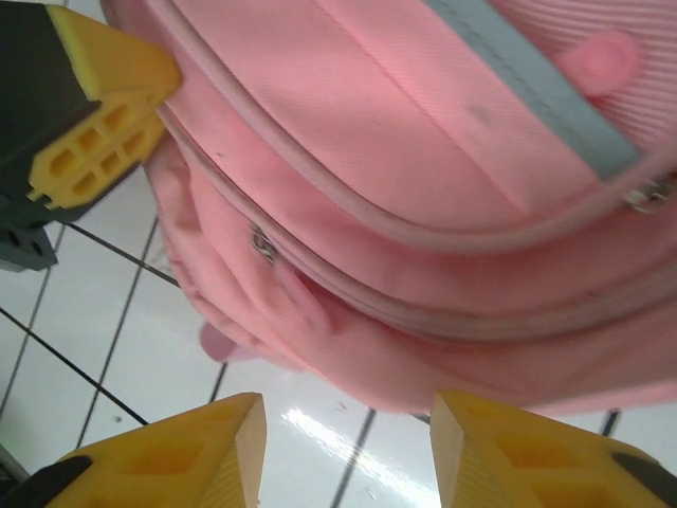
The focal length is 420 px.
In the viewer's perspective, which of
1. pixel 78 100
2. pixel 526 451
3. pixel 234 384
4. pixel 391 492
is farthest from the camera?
pixel 234 384

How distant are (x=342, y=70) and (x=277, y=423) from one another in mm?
201

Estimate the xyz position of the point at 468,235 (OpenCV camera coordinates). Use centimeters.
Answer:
(3.6, -0.6, 11.6)

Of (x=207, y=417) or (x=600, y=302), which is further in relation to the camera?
(x=600, y=302)

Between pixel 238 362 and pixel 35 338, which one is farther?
pixel 35 338

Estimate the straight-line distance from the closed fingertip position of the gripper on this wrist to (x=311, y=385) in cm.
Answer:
15.4

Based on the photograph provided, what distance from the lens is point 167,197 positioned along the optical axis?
0.169 meters

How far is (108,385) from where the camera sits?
0.309 m

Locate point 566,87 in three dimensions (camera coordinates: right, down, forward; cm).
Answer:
(5.5, -4.1, 10.0)

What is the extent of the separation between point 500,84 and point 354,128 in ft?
0.135

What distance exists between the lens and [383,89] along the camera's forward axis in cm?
12.0

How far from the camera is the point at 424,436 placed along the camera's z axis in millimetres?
215

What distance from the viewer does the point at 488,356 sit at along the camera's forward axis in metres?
0.117

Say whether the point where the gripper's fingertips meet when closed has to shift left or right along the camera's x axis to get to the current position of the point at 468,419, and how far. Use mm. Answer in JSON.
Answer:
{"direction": "right", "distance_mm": 21}

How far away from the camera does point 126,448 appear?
6.6 cm

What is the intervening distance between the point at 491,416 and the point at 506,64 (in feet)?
0.277

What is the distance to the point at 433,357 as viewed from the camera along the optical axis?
12.2 cm

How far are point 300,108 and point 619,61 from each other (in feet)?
0.272

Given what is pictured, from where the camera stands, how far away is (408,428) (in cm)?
21.7

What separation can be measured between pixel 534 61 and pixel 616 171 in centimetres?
3.3

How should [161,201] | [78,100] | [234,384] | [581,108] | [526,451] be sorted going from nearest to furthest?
[526,451] → [581,108] → [78,100] → [161,201] → [234,384]

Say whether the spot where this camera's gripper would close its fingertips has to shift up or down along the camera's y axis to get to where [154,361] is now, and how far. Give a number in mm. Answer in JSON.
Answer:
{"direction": "down", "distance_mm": 38}

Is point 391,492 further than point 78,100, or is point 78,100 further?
point 391,492

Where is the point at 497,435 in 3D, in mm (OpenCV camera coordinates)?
(27, 29, 69)

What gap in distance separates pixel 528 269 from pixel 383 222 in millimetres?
42

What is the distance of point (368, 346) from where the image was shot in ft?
0.412

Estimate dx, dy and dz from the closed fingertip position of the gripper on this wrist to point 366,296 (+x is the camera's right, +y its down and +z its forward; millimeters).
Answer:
(6, -23, 31)
